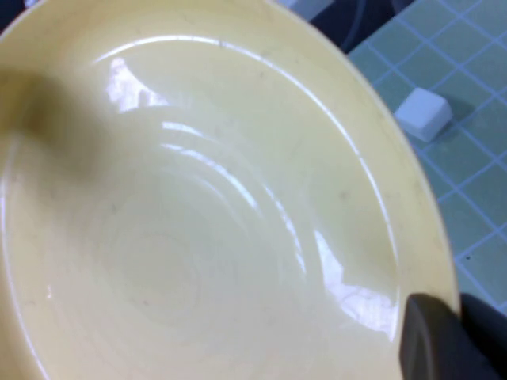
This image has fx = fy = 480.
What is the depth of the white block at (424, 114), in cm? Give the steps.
Real size ≈ 4.0 cm
Edges: (406, 98), (442, 129)
Size in the image = √((442 - 406)² + (129 - 98)²) = 48 px
Distance from the camera = focal length · real size / size in the image = 480 · 4.0 / 48 = 40.0 cm
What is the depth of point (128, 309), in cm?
18.0
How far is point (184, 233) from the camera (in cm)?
16.6
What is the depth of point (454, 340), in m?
0.09
